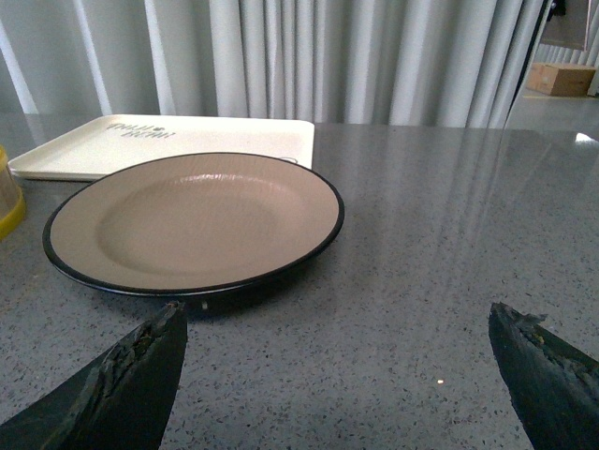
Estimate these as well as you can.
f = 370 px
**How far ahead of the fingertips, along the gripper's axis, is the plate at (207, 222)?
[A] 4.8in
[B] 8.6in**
B

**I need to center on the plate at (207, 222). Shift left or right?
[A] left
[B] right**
A

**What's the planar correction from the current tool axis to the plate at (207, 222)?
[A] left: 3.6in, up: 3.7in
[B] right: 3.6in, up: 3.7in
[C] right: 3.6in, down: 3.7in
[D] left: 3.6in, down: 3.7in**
D

